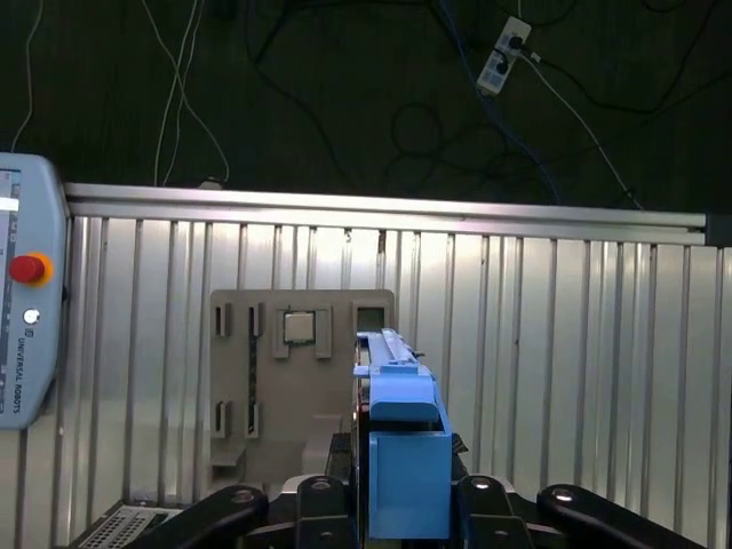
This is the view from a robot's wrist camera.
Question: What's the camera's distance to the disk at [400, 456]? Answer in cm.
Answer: Roughly 11.3 centimetres

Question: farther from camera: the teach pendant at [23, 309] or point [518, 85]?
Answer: Point [518, 85]

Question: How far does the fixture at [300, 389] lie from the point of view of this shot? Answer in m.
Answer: Roughly 0.510 metres

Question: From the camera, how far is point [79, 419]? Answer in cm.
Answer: Roughly 51.5 centimetres

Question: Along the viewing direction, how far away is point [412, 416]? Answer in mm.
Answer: Roughly 115 millimetres

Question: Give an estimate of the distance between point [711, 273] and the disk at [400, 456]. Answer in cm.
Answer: Roughly 58.4 centimetres

